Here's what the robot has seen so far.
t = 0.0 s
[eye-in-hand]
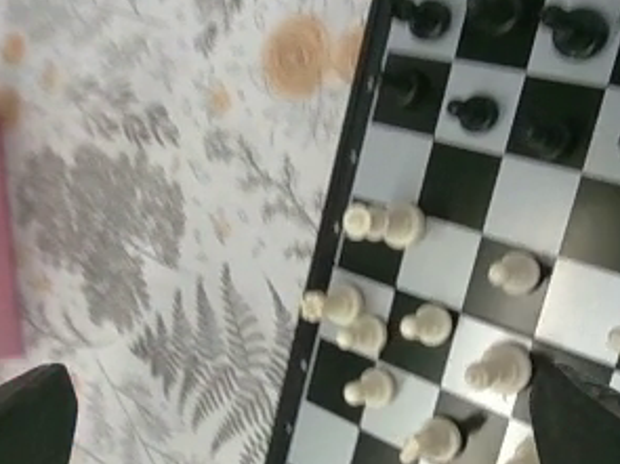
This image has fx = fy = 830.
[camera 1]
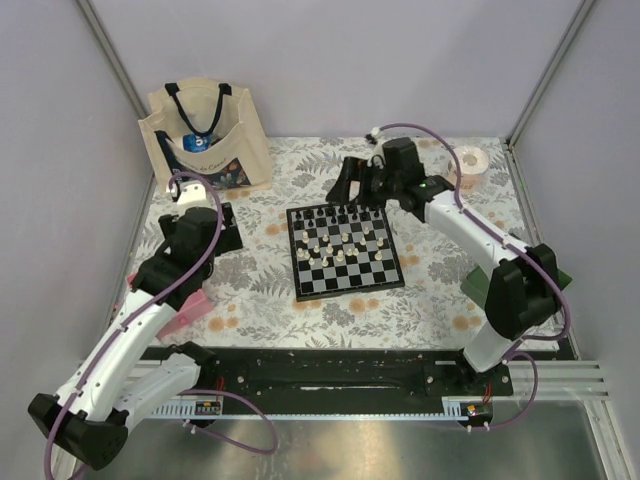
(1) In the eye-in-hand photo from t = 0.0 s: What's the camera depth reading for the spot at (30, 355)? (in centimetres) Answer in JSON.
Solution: {"estimate_cm": 52.4}
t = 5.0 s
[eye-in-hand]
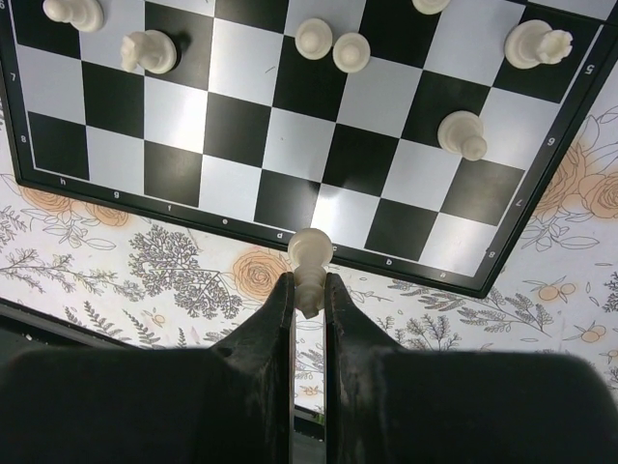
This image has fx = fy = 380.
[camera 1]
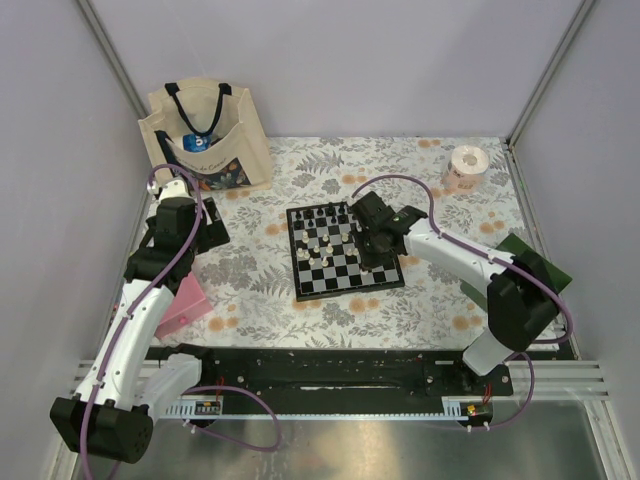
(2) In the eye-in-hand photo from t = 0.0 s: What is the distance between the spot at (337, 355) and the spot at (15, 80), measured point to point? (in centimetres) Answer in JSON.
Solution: {"estimate_cm": 30.7}
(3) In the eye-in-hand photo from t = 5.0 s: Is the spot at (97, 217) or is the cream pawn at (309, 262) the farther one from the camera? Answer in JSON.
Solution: {"estimate": "spot at (97, 217)"}
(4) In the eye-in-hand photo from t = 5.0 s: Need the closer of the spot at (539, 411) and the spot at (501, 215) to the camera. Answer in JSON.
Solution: {"estimate": "spot at (539, 411)"}
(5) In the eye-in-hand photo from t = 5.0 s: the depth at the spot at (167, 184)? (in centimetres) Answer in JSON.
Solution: {"estimate_cm": 20.5}
